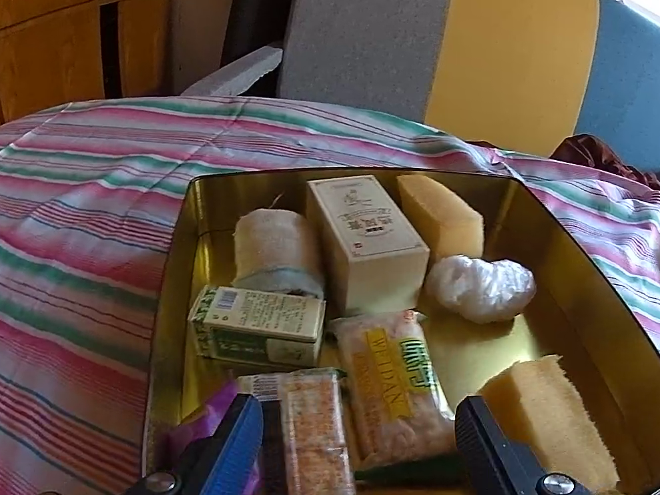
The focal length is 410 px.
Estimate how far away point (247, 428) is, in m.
0.10
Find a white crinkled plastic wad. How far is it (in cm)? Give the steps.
Position in the image: (484, 291)
Edge pixels: (477, 322), (483, 260)
Span in pixels = sqrt((483 - 477)^2 + (322 - 260)^2) = 62 px
True span ≈ 4.1 cm
Distance from the camera = focal length * true span / span in pixels = 410 * 4.1 / 62 = 27.1 cm
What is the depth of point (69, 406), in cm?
18.6
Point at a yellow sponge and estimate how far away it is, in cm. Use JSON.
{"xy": [443, 219], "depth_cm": 26.7}
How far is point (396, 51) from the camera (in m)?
0.85
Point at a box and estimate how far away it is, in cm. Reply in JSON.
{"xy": [376, 255], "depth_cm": 23.2}
